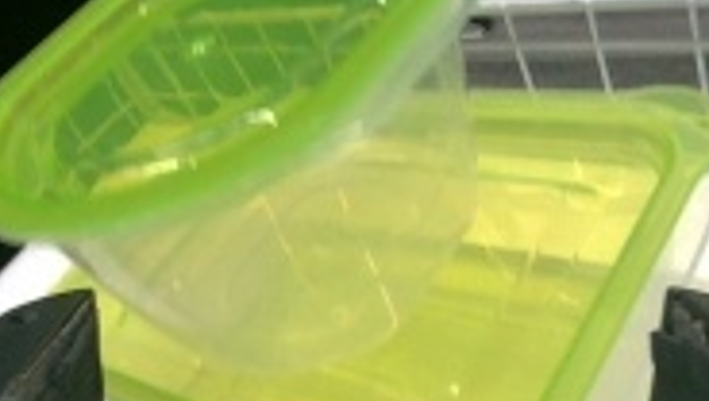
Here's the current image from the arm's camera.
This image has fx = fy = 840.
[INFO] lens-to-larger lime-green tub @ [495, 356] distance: 6.4 inches
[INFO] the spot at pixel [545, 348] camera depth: 6.2 inches
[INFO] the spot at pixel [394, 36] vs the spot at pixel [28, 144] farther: the spot at pixel [28, 144]
